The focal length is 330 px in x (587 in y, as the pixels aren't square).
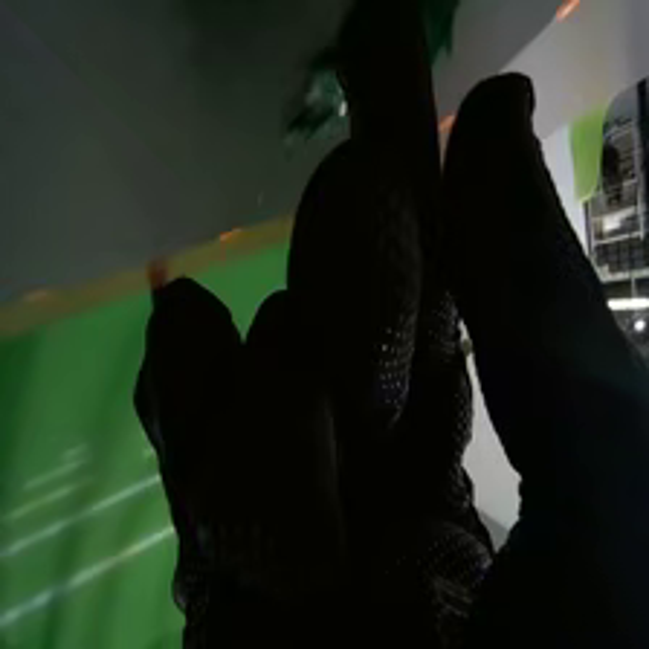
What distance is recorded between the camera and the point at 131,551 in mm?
1169

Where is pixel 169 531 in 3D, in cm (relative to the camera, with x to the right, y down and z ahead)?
(-59.3, 44.2, 121.8)

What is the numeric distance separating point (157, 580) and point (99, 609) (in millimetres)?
181

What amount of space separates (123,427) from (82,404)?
133mm

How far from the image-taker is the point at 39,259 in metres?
0.210

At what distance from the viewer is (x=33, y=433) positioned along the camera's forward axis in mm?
1070

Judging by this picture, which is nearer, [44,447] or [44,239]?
[44,239]

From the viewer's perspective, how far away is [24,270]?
0.214 m

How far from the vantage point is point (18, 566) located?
1.047m

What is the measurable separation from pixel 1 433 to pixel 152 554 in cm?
51.1

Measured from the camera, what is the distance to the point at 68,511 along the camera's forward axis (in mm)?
1100

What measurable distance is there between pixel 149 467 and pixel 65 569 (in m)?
0.300

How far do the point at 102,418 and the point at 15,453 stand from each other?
0.787 feet

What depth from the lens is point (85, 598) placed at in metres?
1.112

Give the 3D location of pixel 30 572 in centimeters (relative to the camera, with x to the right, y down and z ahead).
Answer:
(-96.6, 45.7, 105.7)

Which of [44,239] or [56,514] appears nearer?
[44,239]

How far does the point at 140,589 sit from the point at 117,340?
1.688ft

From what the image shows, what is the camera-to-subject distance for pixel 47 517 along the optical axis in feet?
3.540

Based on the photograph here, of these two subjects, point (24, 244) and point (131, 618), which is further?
point (131, 618)

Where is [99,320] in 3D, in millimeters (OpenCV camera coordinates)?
(-808, -4, 1152)

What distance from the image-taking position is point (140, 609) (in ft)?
3.850
